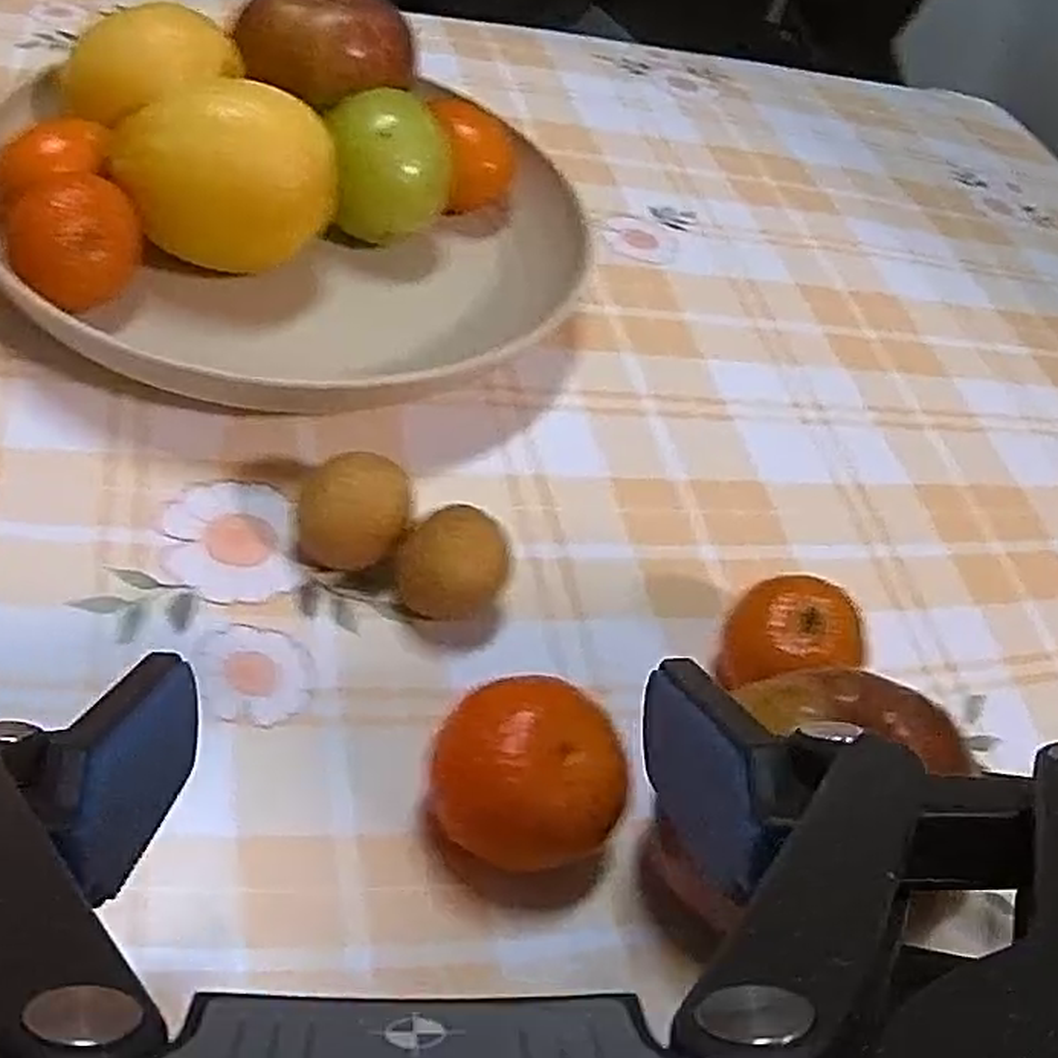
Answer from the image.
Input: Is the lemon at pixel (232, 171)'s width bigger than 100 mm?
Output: no
